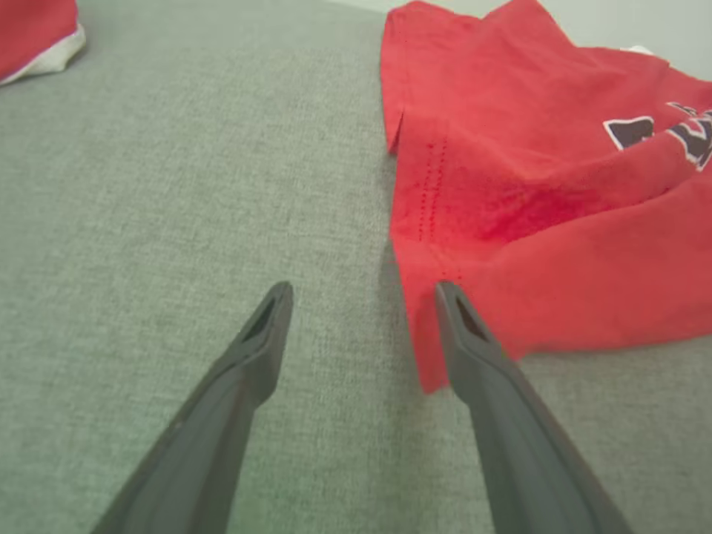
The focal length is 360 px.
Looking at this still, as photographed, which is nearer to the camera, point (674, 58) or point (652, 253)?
point (652, 253)

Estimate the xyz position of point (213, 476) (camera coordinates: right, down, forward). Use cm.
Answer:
(-2.5, 3.7, 6.2)

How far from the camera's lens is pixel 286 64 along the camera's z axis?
0.720ft

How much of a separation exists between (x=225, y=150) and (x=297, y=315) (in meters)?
0.09

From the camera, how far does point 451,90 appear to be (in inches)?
8.74

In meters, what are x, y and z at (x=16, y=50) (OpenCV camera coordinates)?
(-0.170, -0.109, 0.175)

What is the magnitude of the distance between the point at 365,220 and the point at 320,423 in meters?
0.08

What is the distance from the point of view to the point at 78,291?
0.12 metres

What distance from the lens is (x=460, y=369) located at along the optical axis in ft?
0.27

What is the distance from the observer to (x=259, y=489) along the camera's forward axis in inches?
3.86

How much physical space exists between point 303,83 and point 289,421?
0.18 metres

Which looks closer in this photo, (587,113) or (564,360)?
(564,360)

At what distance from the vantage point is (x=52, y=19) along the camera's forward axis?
0.19 m

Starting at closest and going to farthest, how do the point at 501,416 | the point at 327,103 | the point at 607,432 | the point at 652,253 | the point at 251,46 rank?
1. the point at 501,416
2. the point at 607,432
3. the point at 652,253
4. the point at 327,103
5. the point at 251,46

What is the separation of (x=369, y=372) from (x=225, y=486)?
6.2cm

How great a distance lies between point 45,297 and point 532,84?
274 mm

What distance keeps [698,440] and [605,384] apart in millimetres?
40

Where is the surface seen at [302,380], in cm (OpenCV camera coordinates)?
(-1.7, 3.7, 11.6)

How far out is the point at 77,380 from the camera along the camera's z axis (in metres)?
0.11

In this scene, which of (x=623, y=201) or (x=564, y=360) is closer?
(x=564, y=360)

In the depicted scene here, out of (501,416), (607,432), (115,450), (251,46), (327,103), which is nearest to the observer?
(501,416)

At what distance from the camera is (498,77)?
231mm

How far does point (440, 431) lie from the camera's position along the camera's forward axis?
0.371 feet
